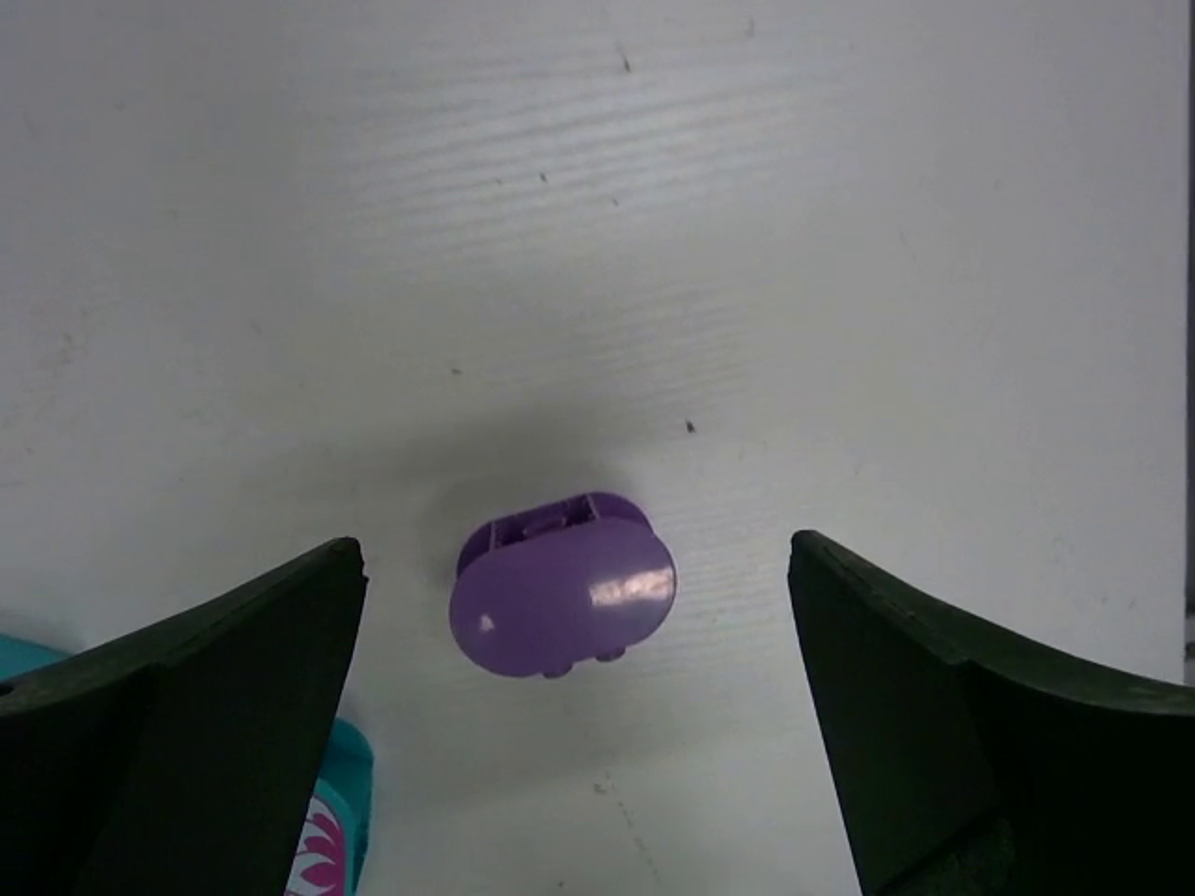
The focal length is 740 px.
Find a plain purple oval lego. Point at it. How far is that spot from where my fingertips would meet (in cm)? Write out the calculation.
Where the fingertips would meet: at (575, 548), depth ≈ 14.9 cm
Plain purple oval lego: at (562, 598), depth ≈ 19.5 cm
Ahead = object depth - fingertip depth = 19.5 - 14.9 = 4.6 cm
Right of the fingertips ≈ -0.5 cm
Down from the fingertips ≈ 1.9 cm
Total distance = √(ahead² + right² + down²) = √(4.6² + (-0.5)² + 1.9²) = 5.0 cm
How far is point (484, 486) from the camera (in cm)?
22.6
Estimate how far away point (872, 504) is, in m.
0.244
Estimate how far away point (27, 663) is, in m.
0.207
